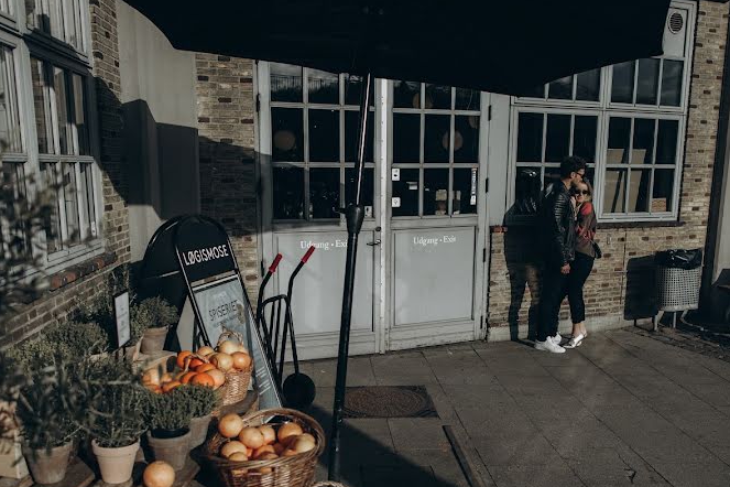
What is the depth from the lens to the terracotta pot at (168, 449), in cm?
308.6
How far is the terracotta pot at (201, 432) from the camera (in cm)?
340.6
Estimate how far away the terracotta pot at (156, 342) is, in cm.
487.9
